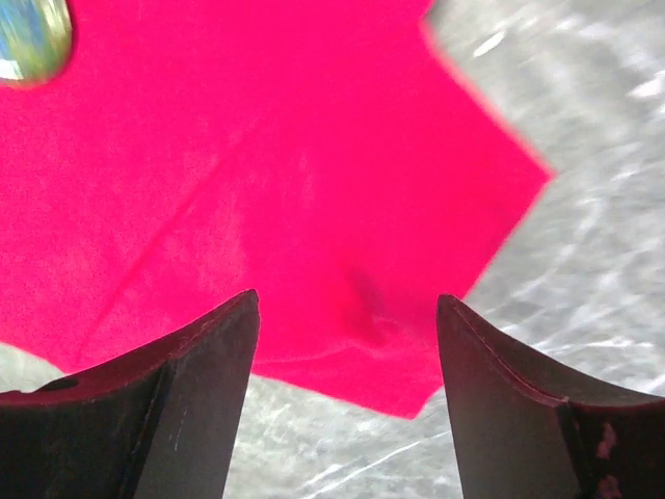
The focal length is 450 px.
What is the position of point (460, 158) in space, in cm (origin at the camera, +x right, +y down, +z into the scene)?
(5.6, -3.9, 19.2)

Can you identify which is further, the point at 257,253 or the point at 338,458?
the point at 338,458

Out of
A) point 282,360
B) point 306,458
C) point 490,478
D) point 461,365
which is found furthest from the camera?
point 306,458

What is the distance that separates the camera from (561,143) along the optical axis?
0.192 meters

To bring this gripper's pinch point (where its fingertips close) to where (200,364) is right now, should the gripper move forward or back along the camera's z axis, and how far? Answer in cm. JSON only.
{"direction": "back", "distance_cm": 4.9}

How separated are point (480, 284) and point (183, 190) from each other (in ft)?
0.476

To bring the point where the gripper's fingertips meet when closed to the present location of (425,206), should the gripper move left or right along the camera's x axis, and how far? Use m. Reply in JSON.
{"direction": "right", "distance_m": 0.038}

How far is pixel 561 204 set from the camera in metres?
0.205

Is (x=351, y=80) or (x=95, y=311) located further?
(x=95, y=311)

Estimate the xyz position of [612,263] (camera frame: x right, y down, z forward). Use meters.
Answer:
(0.144, 0.007, 0.222)

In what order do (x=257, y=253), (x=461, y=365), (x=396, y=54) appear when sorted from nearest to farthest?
(x=461, y=365)
(x=396, y=54)
(x=257, y=253)

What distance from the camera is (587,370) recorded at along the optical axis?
0.255m

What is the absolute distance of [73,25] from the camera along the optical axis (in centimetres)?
15.9

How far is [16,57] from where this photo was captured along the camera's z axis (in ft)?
0.522

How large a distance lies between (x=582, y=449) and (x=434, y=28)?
160mm

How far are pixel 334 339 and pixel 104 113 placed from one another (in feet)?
0.461

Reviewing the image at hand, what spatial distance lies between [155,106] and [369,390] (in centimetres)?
17.5

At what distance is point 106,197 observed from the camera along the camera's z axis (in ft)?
0.614

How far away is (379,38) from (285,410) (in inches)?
7.56

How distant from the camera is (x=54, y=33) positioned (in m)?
0.157

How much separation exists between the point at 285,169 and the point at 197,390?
0.105m

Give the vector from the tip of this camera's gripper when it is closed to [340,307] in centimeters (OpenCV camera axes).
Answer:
(0.0, 1.0, 7.0)

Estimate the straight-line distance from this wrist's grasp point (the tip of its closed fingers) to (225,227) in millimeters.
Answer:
72

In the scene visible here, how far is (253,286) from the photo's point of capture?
0.209 meters

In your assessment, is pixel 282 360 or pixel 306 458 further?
pixel 306 458

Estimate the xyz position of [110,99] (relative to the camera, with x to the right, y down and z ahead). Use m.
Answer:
(-0.082, -0.055, 0.171)

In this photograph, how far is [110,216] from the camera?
19.1 cm
